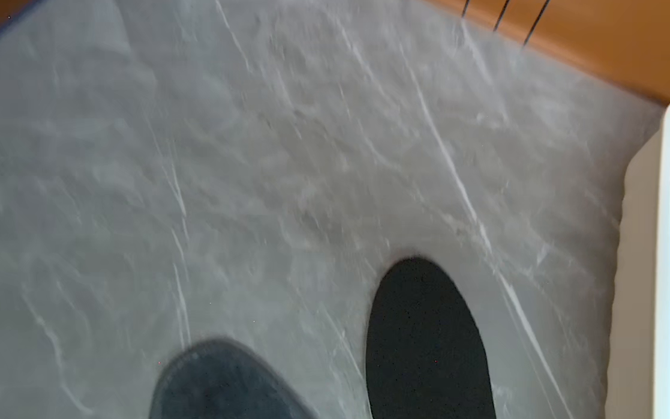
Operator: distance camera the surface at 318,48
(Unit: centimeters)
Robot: 36.3 centimeters
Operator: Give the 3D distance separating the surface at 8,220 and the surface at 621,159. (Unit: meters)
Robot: 0.457 meters
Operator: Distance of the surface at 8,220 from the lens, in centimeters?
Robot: 28.6 centimeters
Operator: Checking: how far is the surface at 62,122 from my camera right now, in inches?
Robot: 12.5 inches
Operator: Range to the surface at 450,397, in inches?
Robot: 9.4 inches
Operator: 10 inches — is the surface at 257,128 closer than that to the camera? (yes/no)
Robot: no
